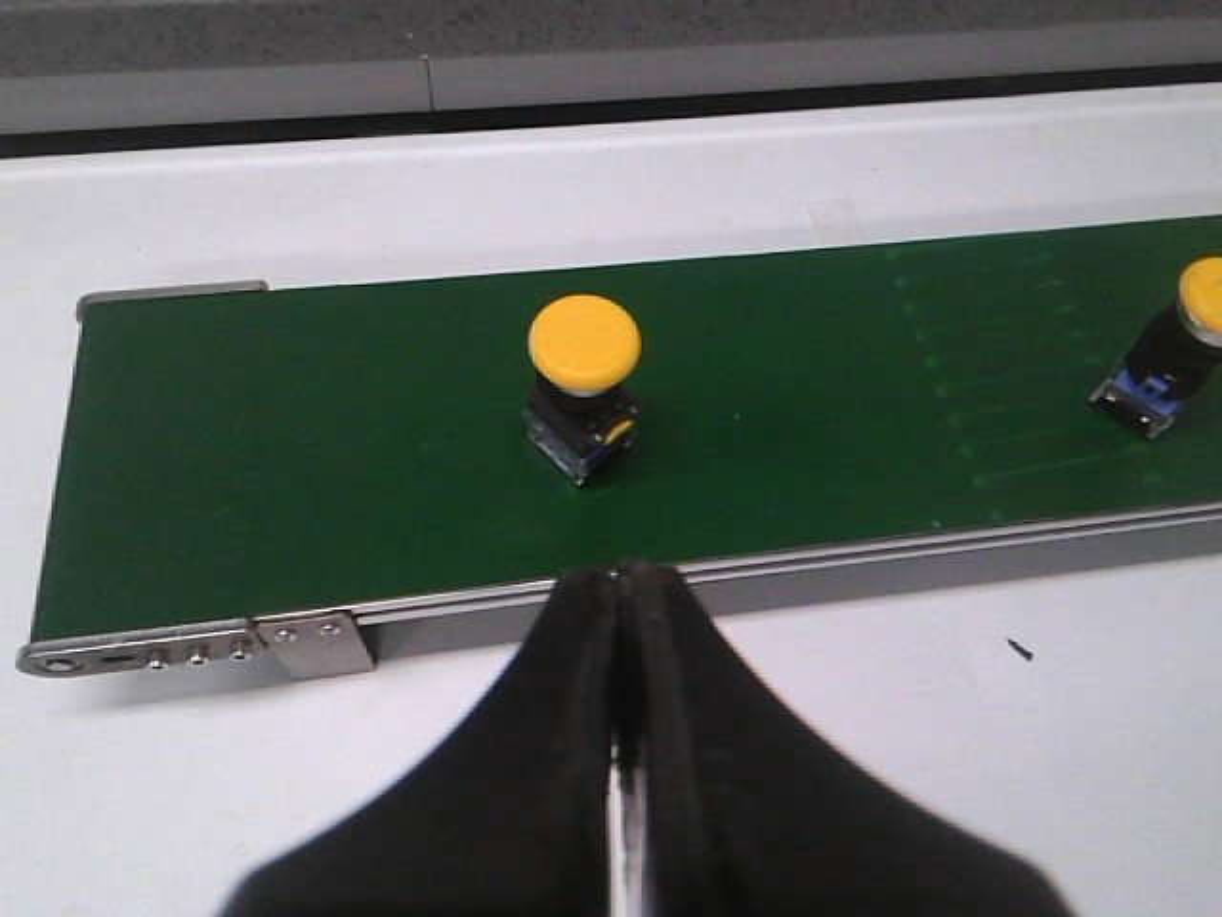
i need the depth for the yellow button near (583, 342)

About 32 centimetres

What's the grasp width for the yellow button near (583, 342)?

About 4 centimetres

